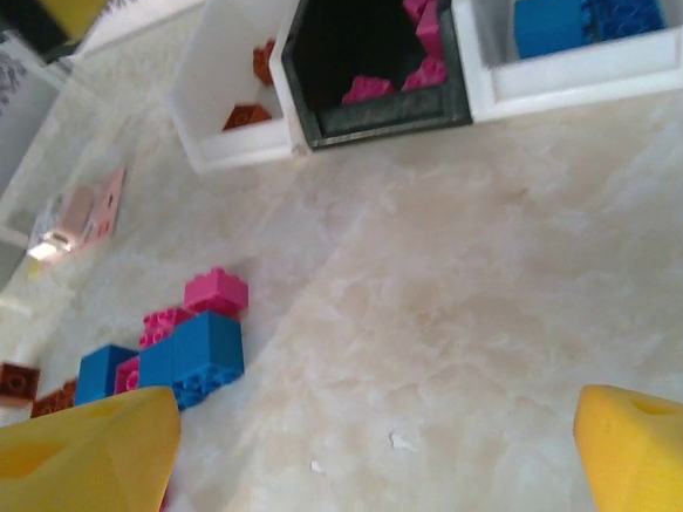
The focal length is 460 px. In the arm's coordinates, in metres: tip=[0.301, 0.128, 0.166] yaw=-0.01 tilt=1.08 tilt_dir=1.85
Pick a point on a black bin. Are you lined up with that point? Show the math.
Black bin: at (353, 31)
Where the gripper would land if lowered vertically: (537, 468)
Error right in the image ~ -0.078 m
Error up in the image ~ 0.322 m
Image right, in the arm's axes = (cos(yaw), sin(yaw)) = (cos(-0.01), sin(-0.01)) = (1.000, -0.010)
Image up, in the arm's axes = (-sin(yaw), cos(yaw)) = (0.010, 1.000)
Move = error right * image right + error up * image up = -0.078 * (1.000, -0.010) + 0.322 * (0.010, 1.000) = (-0.075, 0.323) m
Target = tip + move = (0.301, 0.128) + (-0.075, 0.323) = (0.226, 0.451) m
Distance to move = sqrt((-0.075)**2 + 0.323**2) = 0.332 m
Lined up (within 0.02 m)? 0.332 >= 0.02, so no
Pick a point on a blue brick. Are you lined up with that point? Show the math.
Blue brick: at (553, 19)
Where the gripper would land if lowered vertically: (537, 468)
Error right in the image ~ 0.063 m
Error up in the image ~ 0.234 m
Image right, in the arm's axes = (cos(yaw), sin(yaw)) = (cos(-0.01), sin(-0.01)) = (1.000, -0.010)
Image up, in the arm's axes = (-sin(yaw), cos(yaw)) = (0.010, 1.000)
Move = error right * image right + error up * image up = 0.063 * (1.000, -0.010) + 0.234 * (0.010, 1.000) = (0.065, 0.233) m
Target = tip + move = (0.301, 0.128) + (0.065, 0.233) = (0.366, 0.361) m
Distance to move = sqrt(0.065**2 + 0.233**2) = 0.242 m
Lined up (within 0.02 m)? 0.242 >= 0.02, so no
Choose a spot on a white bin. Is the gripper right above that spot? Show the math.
White bin: at (677, 55)
Where the gripper would land if lowered vertically: (537, 468)
Error right in the image ~ 0.108 m
Error up in the image ~ 0.172 m
Image right, in the arm's axes = (cos(yaw), sin(yaw)) = (cos(-0.01), sin(-0.01)) = (1.000, -0.010)
Image up, in the arm's axes = (-sin(yaw), cos(yaw)) = (0.010, 1.000)
Move = error right * image right + error up * image up = 0.108 * (1.000, -0.010) + 0.172 * (0.010, 1.000) = (0.110, 0.171) m
Target = tip + move = (0.301, 0.128) + (0.110, 0.171) = (0.411, 0.299) m
Distance to move = sqrt(0.110**2 + 0.171**2) = 0.203 m
Lined up (within 0.02 m)? 0.203 >= 0.02, so no
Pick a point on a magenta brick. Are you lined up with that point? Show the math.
Magenta brick: at (219, 292)
Where the gripper would land if lowered vertically: (537, 468)
Error right in the image ~ -0.182 m
Error up in the image ~ 0.114 m
Image right, in the arm's axes = (cos(yaw), sin(yaw)) = (cos(-0.01), sin(-0.01)) = (1.000, -0.010)
Image up, in the arm's axes = (-sin(yaw), cos(yaw)) = (0.010, 1.000)
Move = error right * image right + error up * image up = -0.182 * (1.000, -0.010) + 0.114 * (0.010, 1.000) = (-0.181, 0.116) m
Target = tip + move = (0.301, 0.128) + (-0.181, 0.116) = (0.120, 0.244) m
Distance to move = sqrt((-0.181)**2 + 0.116**2) = 0.215 m
Lined up (within 0.02 m)? 0.215 >= 0.02, so no
